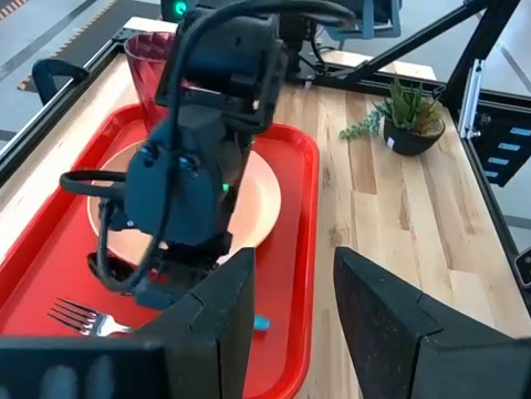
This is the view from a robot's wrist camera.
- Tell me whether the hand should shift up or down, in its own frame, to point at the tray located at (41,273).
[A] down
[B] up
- A
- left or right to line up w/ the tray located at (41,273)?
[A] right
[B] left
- B
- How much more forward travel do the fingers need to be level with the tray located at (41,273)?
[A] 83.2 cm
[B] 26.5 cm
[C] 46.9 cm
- B
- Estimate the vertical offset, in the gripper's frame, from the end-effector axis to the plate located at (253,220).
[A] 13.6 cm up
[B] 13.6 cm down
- B
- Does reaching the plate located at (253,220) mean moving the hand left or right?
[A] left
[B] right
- A
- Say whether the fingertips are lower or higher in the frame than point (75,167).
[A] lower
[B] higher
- A
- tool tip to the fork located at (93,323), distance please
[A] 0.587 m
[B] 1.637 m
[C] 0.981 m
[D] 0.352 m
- D
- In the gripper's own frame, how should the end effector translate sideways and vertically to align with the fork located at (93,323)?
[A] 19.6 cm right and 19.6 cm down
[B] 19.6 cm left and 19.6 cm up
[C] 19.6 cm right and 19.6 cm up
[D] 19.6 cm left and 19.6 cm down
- D
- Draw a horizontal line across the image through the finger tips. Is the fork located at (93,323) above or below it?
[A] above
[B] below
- B
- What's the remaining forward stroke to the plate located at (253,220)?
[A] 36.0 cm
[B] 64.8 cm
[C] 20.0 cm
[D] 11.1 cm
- A
